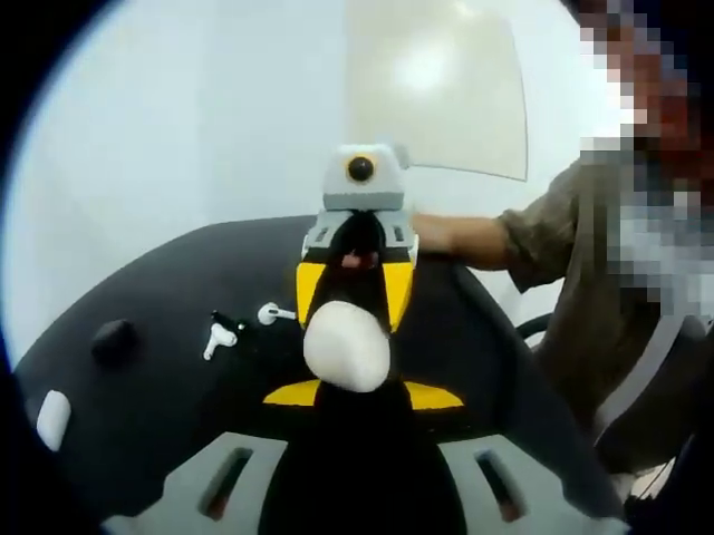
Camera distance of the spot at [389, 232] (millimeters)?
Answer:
Roughly 198 millimeters.
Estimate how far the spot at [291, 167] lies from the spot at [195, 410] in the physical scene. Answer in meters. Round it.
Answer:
Roughly 0.68 meters.
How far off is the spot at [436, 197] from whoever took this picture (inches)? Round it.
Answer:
Roughly 26 inches.
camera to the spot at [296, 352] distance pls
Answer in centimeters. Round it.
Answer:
Roughly 15 centimeters.
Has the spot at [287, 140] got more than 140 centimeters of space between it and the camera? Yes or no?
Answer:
No.
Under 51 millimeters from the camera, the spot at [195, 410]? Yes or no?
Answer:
No.
